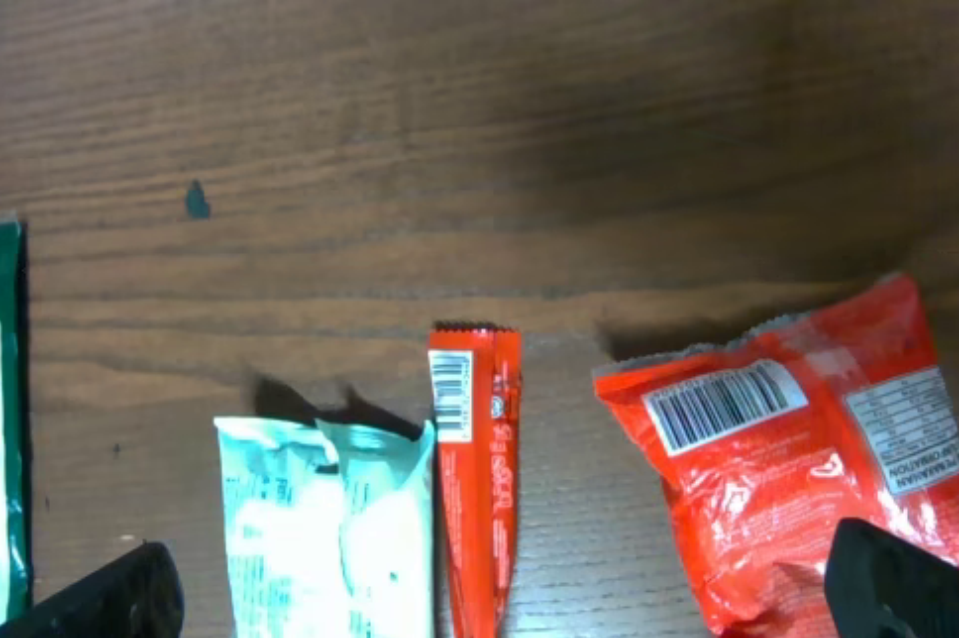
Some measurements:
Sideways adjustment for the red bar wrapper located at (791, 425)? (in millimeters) 89 mm to the right or so.
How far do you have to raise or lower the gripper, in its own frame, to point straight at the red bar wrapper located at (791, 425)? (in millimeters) It's 26 mm down in the gripper's frame.
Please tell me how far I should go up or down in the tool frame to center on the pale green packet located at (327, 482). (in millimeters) Move the gripper 59 mm down.
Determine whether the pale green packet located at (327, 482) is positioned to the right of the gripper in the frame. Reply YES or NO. NO
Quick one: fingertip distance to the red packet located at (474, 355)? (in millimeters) Estimated at 140 mm.
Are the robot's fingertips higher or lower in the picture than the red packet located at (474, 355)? The robot's fingertips are lower in the picture.
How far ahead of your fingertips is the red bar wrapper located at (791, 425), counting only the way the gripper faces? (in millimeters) It's 92 mm.
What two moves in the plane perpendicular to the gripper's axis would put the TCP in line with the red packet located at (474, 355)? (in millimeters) Shift 6 mm to the left and 25 mm down.
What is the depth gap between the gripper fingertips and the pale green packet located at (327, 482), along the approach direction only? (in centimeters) I'd say 10.8 cm.
